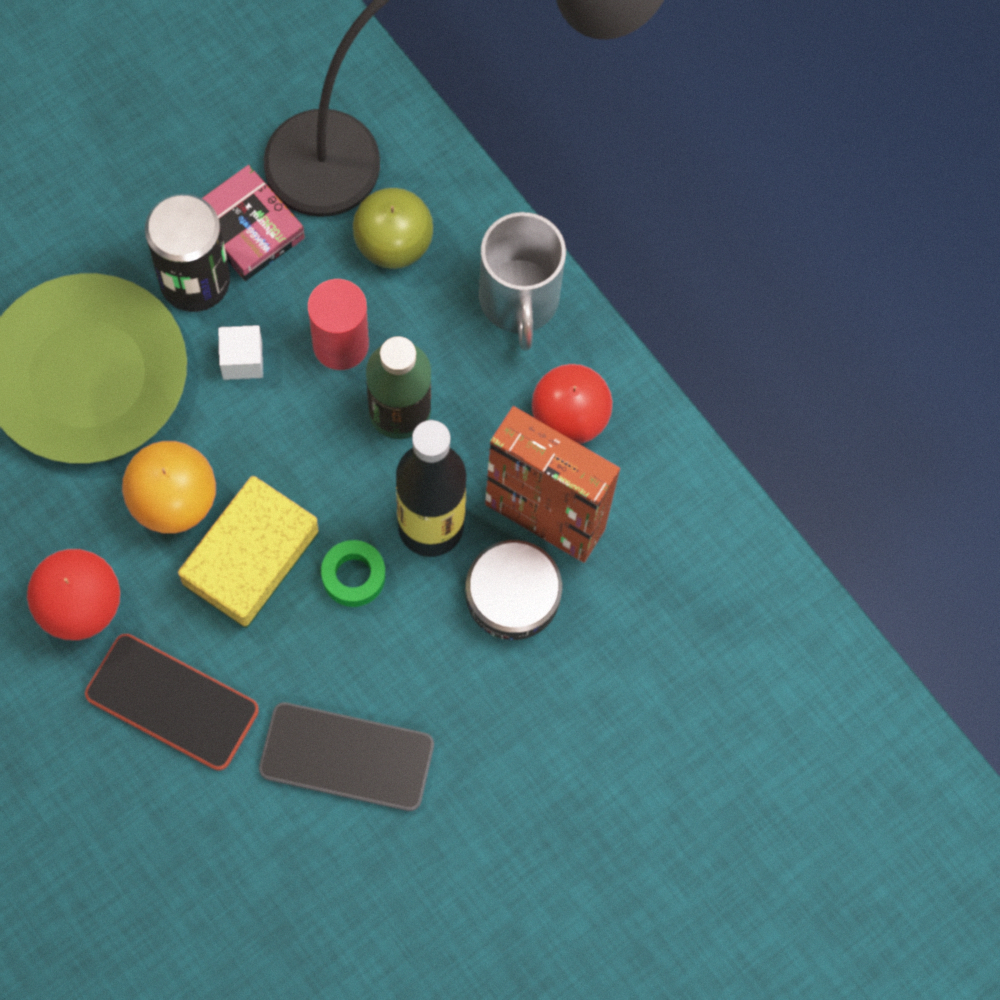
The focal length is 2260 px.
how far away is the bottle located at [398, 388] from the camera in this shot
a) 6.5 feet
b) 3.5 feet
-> a
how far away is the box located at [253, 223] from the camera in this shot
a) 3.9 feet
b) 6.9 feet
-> b
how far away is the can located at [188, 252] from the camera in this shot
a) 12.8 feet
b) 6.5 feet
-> b
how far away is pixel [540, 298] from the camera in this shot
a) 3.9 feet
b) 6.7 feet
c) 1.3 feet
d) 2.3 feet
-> b
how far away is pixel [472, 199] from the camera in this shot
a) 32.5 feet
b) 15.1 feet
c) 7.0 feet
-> c
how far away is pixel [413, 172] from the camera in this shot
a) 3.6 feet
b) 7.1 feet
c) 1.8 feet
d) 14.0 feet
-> b
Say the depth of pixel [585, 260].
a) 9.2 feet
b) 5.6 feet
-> a
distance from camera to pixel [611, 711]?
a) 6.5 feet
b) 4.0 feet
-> a
